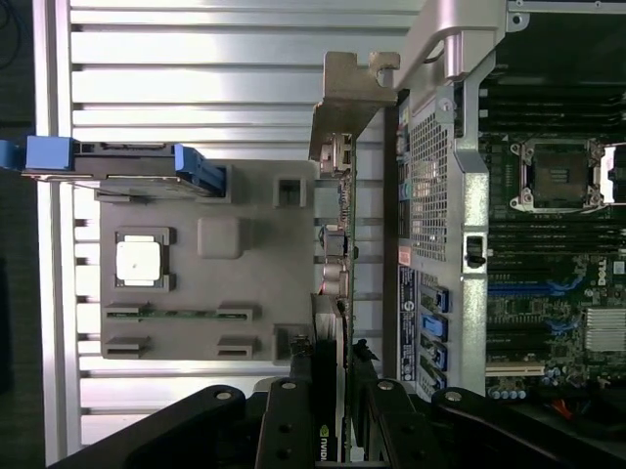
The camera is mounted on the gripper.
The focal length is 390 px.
Measured from the camera, the closer of point (366, 389) and point (37, 22) is point (366, 389).
As the crow flies, point (469, 359) to point (239, 88) is 33.1 centimeters.
The camera sees point (23, 270) at a depth of 128.0 centimeters.
Point (481, 132) is at a depth of 38.6 centimeters.
